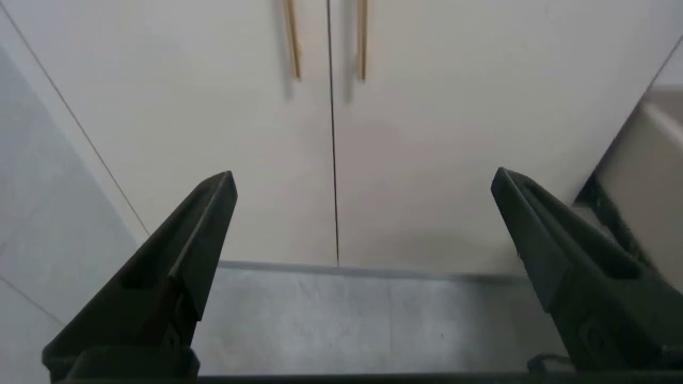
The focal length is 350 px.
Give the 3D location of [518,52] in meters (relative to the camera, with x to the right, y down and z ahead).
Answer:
(0.213, -0.170, 0.411)

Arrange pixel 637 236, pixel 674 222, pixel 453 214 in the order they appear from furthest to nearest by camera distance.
1. pixel 453 214
2. pixel 637 236
3. pixel 674 222

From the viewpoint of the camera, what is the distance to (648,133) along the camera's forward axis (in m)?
0.446

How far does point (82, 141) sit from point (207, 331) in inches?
17.50

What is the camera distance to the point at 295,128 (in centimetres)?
50.6

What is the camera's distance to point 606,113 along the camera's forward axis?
1.501ft

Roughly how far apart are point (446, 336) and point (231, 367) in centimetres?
44.7

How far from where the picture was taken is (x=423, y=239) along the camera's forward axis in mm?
658

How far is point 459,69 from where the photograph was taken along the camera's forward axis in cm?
43.0

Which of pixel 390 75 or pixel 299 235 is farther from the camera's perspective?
pixel 299 235

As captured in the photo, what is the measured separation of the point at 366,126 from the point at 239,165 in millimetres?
217

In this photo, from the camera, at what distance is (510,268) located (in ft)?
2.296

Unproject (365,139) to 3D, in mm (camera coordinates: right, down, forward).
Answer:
(38, -83, 511)

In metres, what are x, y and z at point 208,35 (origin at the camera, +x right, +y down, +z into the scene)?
(-0.160, -0.195, 0.422)

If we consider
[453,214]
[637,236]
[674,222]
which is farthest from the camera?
[453,214]

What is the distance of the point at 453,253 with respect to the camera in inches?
26.88

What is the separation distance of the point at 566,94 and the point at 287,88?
0.362m

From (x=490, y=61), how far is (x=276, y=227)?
44.9cm

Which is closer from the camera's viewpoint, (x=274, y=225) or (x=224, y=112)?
(x=224, y=112)

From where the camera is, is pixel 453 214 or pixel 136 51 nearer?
pixel 136 51

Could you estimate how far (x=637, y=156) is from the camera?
0.460 meters

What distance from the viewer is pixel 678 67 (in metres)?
0.412

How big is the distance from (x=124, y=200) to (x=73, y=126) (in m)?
0.157
